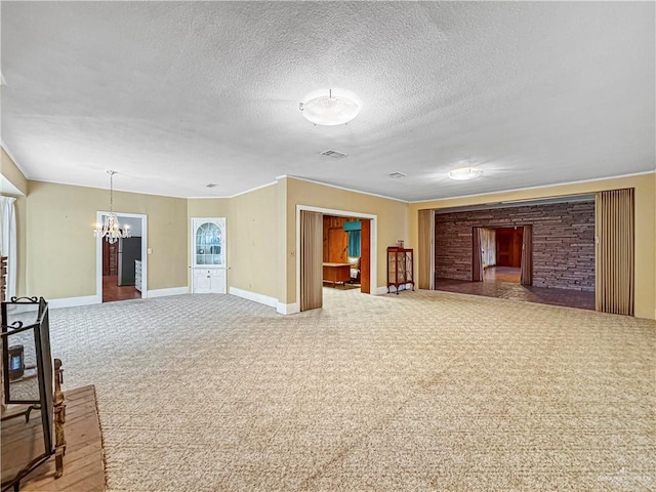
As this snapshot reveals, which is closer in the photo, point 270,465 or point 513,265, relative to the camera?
point 270,465

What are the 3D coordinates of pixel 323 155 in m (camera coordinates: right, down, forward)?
(-0.07, -1.34, 4.42)

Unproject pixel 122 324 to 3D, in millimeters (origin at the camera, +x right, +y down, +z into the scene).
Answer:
(-3506, 1338, 5121)

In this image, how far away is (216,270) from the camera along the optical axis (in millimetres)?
8250

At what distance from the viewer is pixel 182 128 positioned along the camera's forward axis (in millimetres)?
3402

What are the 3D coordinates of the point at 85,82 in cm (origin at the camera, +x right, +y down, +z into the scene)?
(-195, -132, 242)

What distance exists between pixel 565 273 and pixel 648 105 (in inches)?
311

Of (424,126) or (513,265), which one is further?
(513,265)

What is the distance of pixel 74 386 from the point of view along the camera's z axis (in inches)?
115

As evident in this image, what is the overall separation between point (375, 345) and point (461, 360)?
1066mm

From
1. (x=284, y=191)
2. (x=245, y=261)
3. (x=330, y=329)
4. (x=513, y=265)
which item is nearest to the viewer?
(x=330, y=329)

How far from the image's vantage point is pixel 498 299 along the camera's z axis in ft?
23.9

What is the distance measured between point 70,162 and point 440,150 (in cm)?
572

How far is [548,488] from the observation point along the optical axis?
1707 mm

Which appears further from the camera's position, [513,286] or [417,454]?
[513,286]

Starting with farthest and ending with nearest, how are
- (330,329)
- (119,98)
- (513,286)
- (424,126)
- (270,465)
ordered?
1. (513,286)
2. (330,329)
3. (424,126)
4. (119,98)
5. (270,465)

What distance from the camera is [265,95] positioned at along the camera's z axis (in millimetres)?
2625

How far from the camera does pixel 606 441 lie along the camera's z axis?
2113 millimetres

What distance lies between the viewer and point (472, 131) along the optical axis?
11.3 feet

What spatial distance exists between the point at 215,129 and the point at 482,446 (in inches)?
151

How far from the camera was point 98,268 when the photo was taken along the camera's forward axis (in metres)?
6.92

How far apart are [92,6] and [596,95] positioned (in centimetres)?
380

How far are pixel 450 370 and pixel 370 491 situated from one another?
1.93 meters
